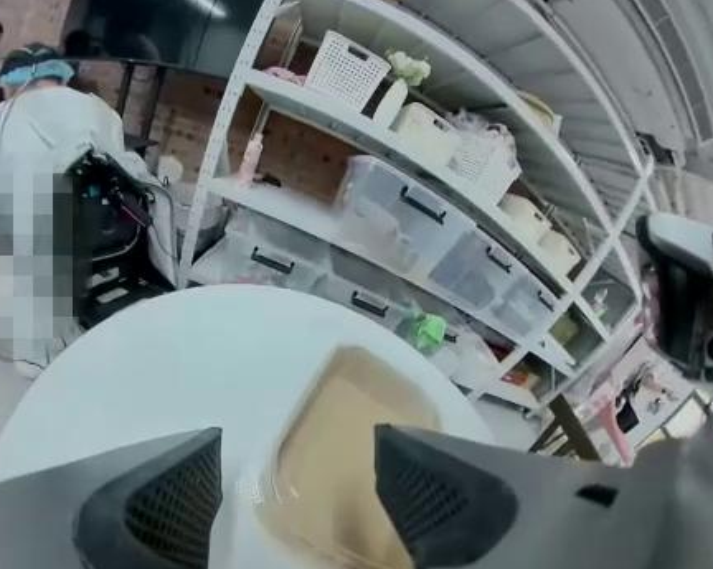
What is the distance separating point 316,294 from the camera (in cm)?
100.9

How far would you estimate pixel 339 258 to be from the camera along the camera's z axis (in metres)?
1.164

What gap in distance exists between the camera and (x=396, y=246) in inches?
34.88

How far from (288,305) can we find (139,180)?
0.439 metres

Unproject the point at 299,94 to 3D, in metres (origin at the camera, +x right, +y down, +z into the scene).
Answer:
(-0.161, -0.657, 0.739)

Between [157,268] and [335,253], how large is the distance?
0.797m

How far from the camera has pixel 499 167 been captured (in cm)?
98.8

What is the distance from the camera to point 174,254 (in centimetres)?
53.1

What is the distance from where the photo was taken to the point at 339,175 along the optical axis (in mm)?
1499

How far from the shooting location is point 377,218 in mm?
828

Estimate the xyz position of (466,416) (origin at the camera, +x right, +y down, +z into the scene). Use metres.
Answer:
(0.167, 0.186, 0.333)

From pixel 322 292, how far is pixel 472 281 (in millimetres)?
688

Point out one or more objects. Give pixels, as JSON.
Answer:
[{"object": "tan tray", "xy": [362, 447]}]

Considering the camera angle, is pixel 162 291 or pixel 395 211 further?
pixel 395 211

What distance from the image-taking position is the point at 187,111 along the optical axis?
1.123 m

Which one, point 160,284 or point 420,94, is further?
point 420,94

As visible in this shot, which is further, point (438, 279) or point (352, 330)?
point (438, 279)

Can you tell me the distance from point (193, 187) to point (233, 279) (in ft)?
2.668
